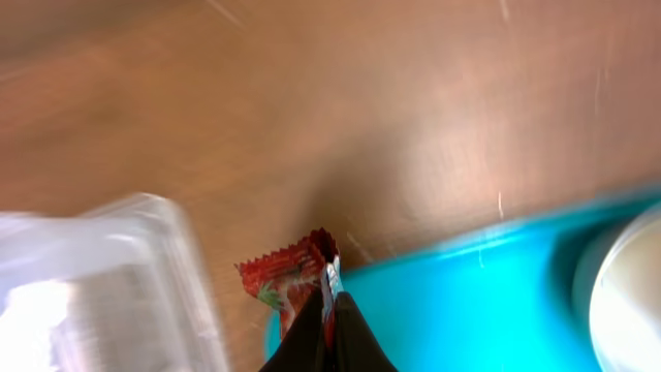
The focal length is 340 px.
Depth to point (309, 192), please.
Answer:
It's 253 millimeters away.
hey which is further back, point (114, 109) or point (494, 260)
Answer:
Point (114, 109), I'd say.
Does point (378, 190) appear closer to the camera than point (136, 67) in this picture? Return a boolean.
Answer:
True
